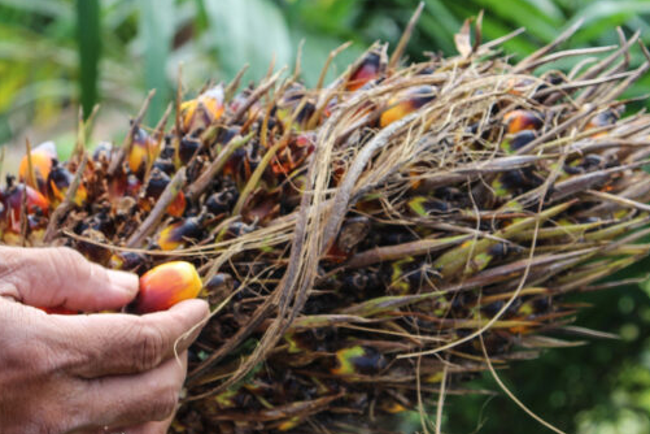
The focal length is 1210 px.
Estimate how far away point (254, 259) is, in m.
0.59
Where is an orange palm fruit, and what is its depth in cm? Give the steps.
Location: (168, 286)
Endpoints: (135, 303), (197, 272)
Span in pixels = √((197 - 135)² + (303 - 272)²) = 69 px
Physical span ≈ 3.3 cm
Depth = focal length · physical span / span in pixels = 1210 · 3.3 / 69 = 57.9 cm
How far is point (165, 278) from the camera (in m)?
0.57
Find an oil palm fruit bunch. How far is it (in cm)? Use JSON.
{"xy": [349, 237], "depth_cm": 58.6}
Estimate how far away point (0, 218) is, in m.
0.60
